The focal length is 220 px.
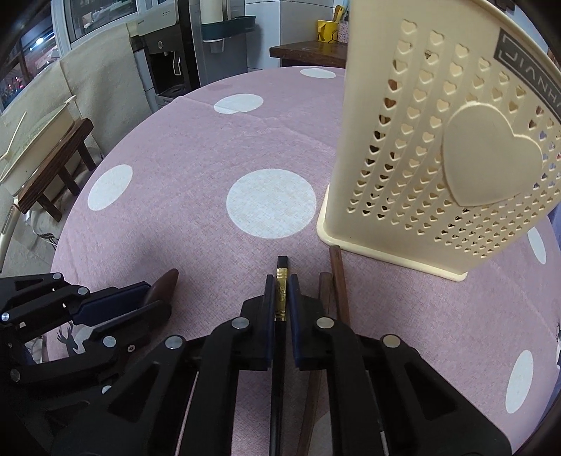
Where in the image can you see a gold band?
[281,281]

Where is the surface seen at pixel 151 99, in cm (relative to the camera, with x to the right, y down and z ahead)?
(-57.6, -56.8, 71.1)

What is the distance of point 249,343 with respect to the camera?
0.070 m

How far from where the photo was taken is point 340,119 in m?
0.233

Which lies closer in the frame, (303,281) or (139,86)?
(303,281)

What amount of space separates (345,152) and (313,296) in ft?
0.275

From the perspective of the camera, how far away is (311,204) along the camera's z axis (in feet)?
0.531

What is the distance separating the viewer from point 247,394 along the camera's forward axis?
92 mm

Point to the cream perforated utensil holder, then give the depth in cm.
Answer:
[438,158], 6.4 cm

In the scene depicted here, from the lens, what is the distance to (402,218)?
101 millimetres

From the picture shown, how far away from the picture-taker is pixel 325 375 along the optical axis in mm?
98

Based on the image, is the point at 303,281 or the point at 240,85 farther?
the point at 240,85

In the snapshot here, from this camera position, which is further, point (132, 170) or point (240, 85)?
point (240, 85)

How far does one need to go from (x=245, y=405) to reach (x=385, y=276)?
11.9cm

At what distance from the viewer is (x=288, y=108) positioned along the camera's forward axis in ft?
0.812

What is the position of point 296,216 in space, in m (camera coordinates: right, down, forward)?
(0.011, -0.007, 0.156)

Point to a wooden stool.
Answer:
[53,168]

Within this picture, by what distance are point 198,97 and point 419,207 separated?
1.124ft

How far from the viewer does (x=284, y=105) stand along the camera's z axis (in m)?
0.253

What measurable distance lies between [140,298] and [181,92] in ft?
2.810
